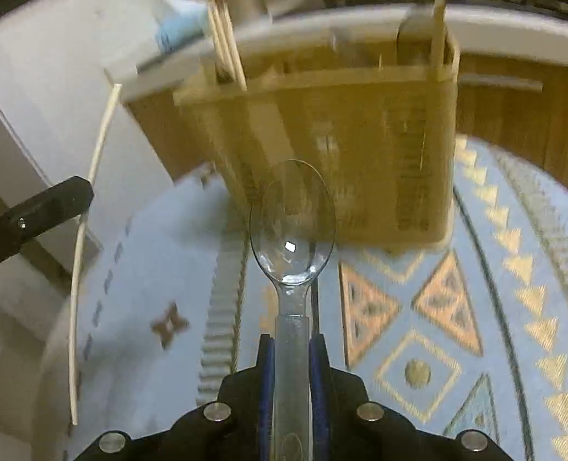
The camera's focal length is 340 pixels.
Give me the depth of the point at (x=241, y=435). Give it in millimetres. 69 millimetres.
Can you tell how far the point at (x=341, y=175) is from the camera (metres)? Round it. 0.22 metres.
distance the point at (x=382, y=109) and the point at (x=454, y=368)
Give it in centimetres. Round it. 16 centimetres.
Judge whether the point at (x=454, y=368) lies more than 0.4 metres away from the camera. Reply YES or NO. NO.
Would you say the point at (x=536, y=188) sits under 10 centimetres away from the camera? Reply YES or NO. NO.
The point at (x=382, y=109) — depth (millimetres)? 171 millimetres.
